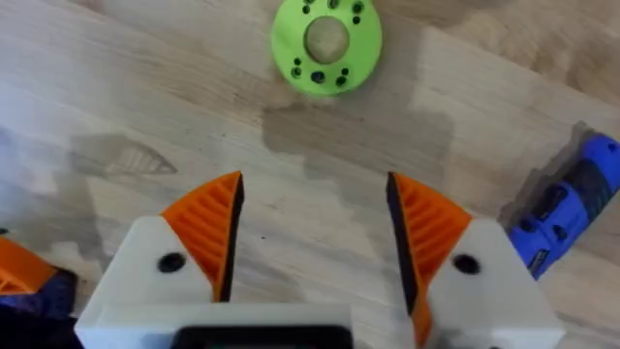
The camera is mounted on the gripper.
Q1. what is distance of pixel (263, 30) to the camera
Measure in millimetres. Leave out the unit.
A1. 299

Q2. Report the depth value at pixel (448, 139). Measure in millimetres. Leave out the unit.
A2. 330

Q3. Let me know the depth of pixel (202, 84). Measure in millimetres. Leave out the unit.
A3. 319

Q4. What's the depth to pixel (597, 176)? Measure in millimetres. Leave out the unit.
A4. 302

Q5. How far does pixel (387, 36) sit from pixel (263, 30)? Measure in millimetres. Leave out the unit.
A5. 105

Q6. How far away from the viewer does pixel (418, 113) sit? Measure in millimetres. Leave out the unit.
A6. 321

